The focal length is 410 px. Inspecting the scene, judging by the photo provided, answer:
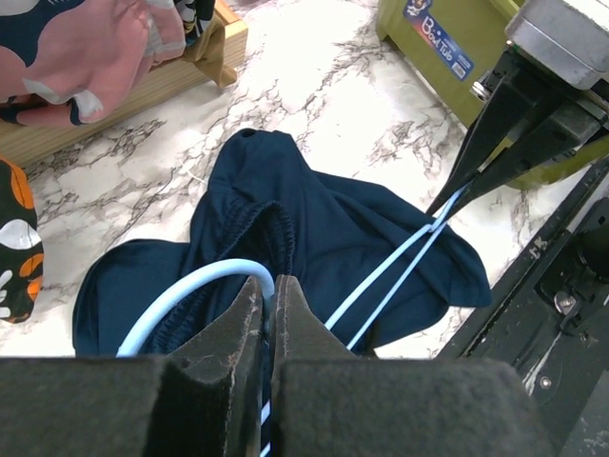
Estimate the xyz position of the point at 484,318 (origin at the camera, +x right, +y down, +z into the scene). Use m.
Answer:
(0.195, 0.097, 0.448)

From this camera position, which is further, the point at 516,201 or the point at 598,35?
the point at 516,201

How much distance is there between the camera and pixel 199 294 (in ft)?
1.179

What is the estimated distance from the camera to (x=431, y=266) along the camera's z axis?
1.407 feet

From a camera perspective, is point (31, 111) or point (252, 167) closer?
point (31, 111)

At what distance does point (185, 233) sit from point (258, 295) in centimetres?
30.2

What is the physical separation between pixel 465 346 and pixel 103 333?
0.348 meters

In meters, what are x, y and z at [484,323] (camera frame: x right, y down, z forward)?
(0.194, 0.102, 0.446)

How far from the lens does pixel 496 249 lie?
0.489 m

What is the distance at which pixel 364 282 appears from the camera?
379 millimetres

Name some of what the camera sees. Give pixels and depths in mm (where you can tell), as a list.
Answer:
- thin light blue hanger (382, 277)
- small blue sticker (440, 37): 492 mm

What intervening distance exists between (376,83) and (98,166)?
358mm

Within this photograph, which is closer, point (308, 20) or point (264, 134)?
point (264, 134)

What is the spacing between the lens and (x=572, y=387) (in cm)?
43.6

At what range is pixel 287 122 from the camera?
0.489m

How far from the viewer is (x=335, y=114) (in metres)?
0.512

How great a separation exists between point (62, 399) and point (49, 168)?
43.8 centimetres

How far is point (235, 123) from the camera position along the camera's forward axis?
1.545ft
